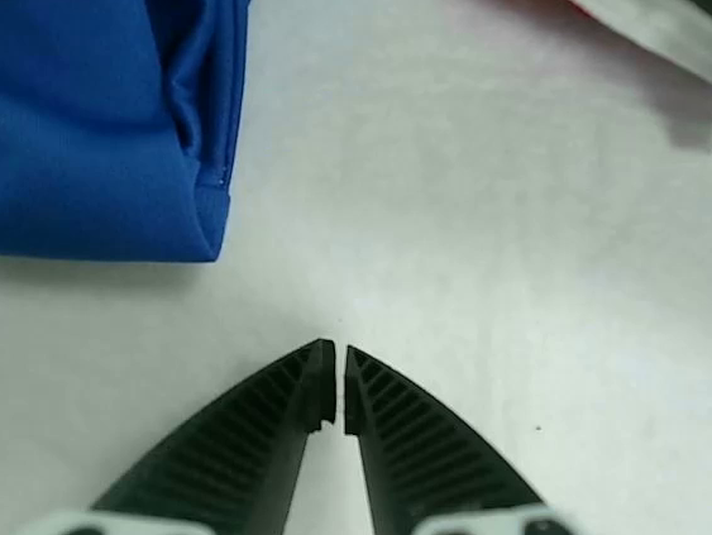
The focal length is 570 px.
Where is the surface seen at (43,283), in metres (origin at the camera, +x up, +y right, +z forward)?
(-0.004, -0.068, 0.125)

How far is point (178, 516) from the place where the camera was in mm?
80

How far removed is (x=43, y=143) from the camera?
0.11 m

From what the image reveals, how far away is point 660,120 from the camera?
0.457ft

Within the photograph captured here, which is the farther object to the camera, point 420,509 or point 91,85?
point 91,85

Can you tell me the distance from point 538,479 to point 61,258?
118 mm

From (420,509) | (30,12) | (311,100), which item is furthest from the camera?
(311,100)

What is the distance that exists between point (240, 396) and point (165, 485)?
2.3cm

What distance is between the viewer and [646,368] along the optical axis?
13.8cm

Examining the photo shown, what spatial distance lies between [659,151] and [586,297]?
1.59 inches

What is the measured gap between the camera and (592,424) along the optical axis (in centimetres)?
13.7

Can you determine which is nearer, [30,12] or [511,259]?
[30,12]

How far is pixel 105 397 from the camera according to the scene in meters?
0.13

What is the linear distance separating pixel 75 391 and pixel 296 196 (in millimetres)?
65

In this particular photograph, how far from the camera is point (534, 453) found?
0.444 ft

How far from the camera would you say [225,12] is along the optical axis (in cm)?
12.0

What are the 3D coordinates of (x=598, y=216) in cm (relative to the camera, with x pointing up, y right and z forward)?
(1.2, 5.9, 13.8)
